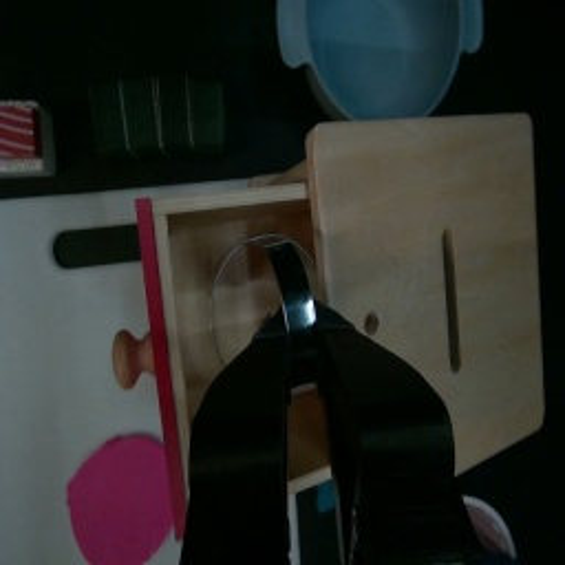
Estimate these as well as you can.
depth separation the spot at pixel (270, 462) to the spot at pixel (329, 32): 23.2 cm
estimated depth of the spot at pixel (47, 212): 27.9 cm
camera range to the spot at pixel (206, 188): 29.8 cm
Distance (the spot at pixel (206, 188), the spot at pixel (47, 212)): 12.9 cm
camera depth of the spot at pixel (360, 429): 7.1 cm
